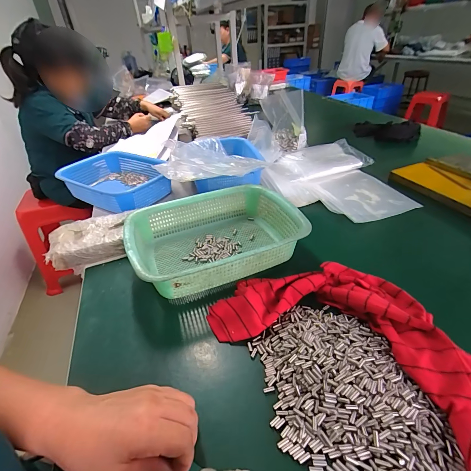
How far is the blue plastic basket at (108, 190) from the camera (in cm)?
74.2
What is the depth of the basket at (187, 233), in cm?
50.5
